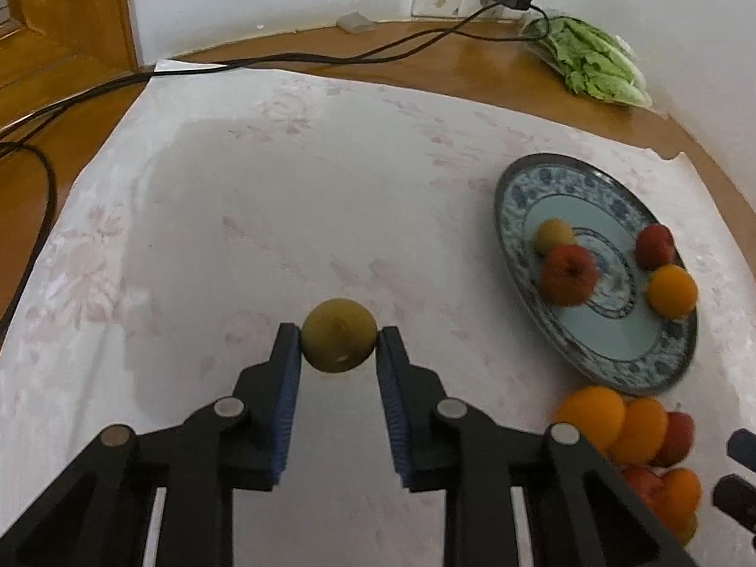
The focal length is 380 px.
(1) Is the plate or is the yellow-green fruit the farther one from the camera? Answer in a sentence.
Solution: The farther one is the plate.
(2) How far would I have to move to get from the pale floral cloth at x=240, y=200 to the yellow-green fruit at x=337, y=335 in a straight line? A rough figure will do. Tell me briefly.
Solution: ~0.11 m
